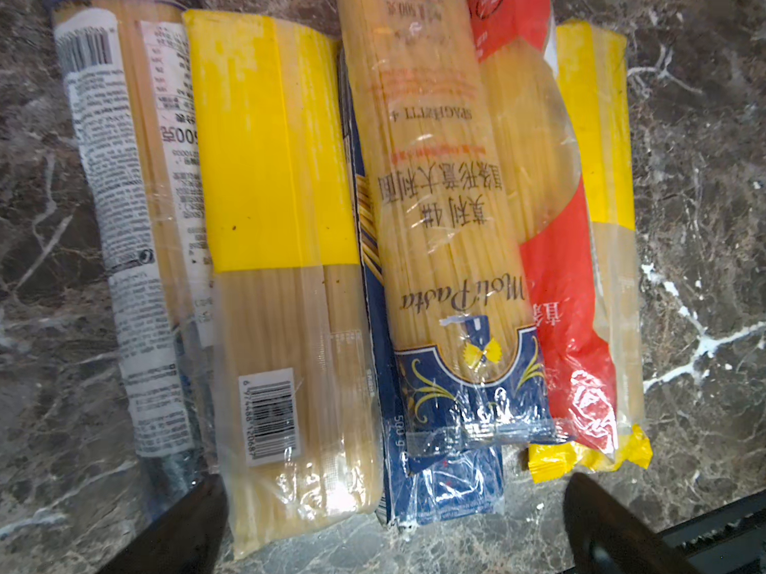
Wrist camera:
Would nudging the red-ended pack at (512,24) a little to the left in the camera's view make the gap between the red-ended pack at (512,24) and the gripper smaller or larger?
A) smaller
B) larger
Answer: A)
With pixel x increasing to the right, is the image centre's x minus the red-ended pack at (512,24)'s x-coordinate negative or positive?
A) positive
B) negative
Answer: B)
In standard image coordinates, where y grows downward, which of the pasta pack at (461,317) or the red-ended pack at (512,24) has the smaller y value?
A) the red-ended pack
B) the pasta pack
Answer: A)
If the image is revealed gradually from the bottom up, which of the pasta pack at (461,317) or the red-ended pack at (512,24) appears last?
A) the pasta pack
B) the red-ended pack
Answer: B)
